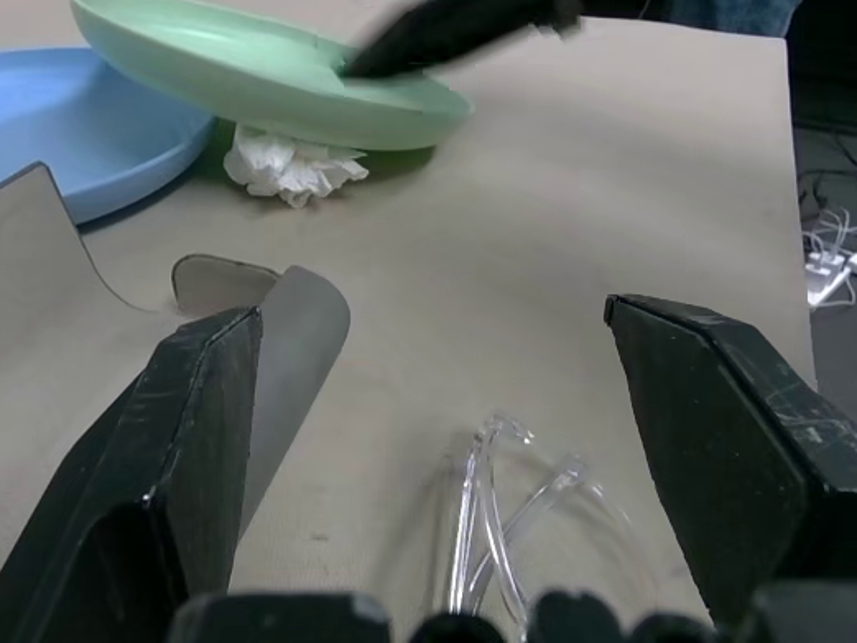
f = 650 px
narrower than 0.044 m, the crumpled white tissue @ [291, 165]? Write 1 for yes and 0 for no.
1
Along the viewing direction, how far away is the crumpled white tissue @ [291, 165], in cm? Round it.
Maybe 27 cm.
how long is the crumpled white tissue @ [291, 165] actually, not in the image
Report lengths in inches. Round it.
It measures roughly 2 in.
